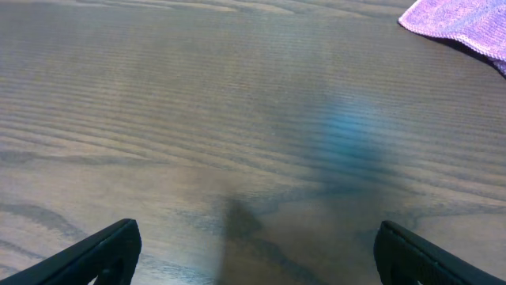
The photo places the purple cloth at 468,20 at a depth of 9.4 inches.
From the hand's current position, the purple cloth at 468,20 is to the right.
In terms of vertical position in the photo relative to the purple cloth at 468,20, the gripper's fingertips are further down.
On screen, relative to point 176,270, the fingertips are higher.
